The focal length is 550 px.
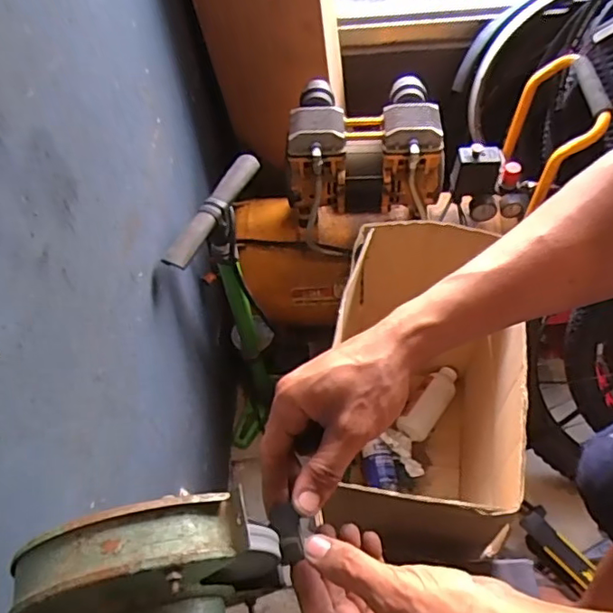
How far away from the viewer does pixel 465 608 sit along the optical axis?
0.300m

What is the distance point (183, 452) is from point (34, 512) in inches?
17.79

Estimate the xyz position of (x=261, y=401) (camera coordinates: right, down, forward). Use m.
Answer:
(-0.108, 0.230, 1.333)

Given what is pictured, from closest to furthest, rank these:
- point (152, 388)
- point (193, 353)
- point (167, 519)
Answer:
1. point (167, 519)
2. point (152, 388)
3. point (193, 353)

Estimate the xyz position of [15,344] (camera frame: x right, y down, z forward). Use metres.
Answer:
(-0.222, 0.029, 0.422)

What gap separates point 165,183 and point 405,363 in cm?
59.2

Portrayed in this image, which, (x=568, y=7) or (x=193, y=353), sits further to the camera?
(x=568, y=7)

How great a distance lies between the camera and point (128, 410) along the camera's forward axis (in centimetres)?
65.0

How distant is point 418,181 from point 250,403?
0.648 m

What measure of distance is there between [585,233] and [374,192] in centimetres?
70.3

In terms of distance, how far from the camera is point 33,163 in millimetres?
460

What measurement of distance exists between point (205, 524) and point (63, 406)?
0.265m

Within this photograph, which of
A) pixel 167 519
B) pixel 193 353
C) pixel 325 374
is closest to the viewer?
pixel 167 519

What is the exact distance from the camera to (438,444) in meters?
1.219

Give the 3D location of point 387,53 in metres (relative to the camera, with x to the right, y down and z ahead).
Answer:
(0.182, -0.569, 1.244)

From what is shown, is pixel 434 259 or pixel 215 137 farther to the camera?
pixel 215 137

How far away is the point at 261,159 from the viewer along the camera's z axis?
125.5 centimetres

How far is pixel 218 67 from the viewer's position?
3.565 feet

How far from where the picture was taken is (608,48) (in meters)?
0.898

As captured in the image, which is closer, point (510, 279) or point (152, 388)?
point (510, 279)

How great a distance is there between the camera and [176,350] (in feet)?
2.872

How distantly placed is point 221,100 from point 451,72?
52.9 cm

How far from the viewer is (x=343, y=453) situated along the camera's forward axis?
35.4 centimetres
